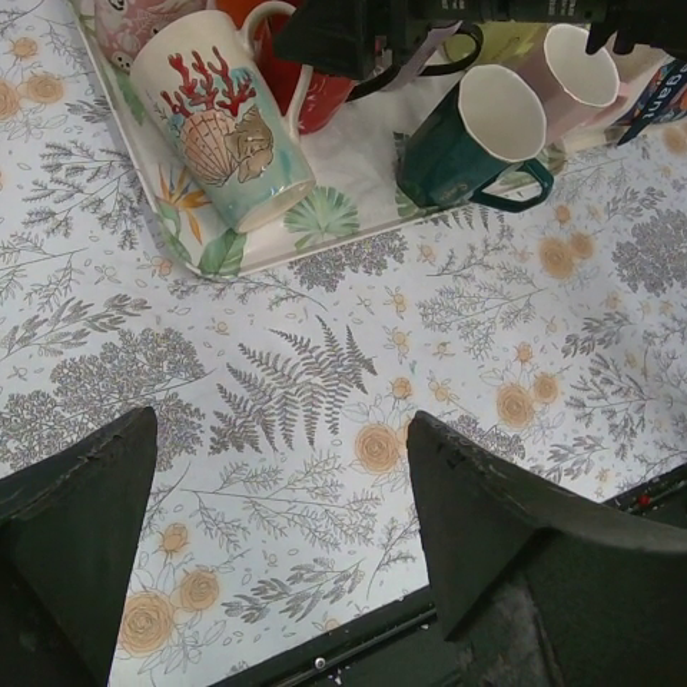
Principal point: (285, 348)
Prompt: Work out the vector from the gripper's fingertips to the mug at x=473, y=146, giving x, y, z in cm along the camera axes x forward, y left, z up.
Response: (27.1, -14.4, 17.2)

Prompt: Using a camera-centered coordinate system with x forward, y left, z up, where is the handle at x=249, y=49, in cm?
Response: (41.0, 2.6, 22.2)

